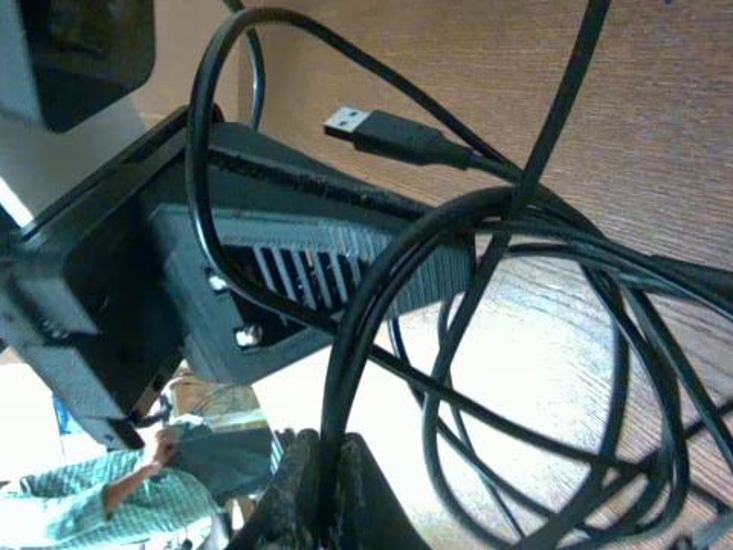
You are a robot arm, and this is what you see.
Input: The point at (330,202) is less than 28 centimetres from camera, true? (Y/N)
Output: Y.
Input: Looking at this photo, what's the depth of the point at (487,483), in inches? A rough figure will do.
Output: Approximately 11 inches.
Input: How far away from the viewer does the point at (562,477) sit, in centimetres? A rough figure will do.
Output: 23 centimetres from the camera.
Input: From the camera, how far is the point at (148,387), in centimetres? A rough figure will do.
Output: Estimated at 13 centimetres.
